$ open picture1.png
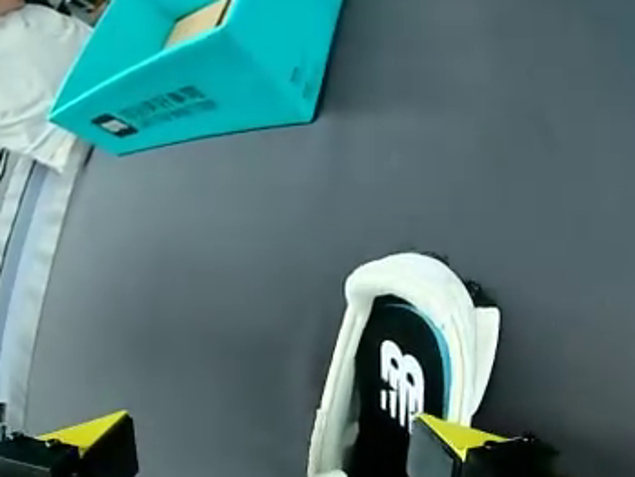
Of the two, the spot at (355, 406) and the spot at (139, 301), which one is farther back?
the spot at (139, 301)
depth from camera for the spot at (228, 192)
~39.0 cm
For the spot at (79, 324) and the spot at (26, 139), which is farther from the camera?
the spot at (26, 139)
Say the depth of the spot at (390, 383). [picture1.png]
~19.3 cm
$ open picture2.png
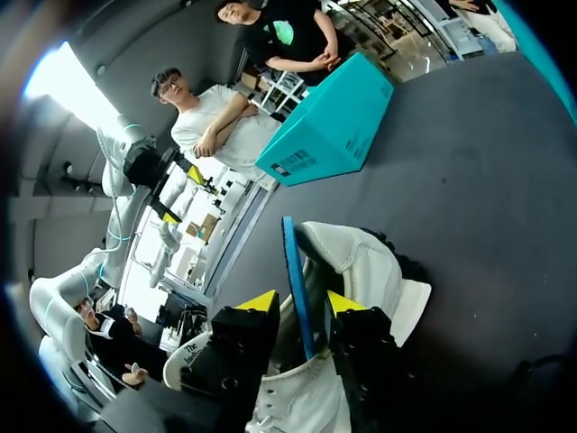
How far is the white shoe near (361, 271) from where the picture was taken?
~10.6 cm
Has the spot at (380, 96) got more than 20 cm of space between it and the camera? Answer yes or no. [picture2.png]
yes
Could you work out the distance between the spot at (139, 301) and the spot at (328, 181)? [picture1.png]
~26.1 cm
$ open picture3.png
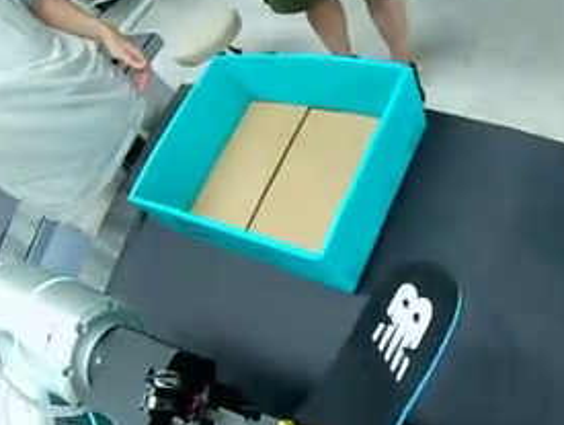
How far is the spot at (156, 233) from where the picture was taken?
~81.7 cm
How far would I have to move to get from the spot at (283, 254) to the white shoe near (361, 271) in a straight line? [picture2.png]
~31.1 cm
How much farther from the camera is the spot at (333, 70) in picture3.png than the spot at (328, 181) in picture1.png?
30.3 cm
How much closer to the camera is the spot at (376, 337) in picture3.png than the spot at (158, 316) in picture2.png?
316.9 cm
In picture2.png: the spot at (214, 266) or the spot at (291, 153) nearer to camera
the spot at (291, 153)
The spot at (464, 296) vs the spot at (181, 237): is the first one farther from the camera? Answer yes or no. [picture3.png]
no
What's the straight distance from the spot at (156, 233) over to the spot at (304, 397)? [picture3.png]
~43.8 cm
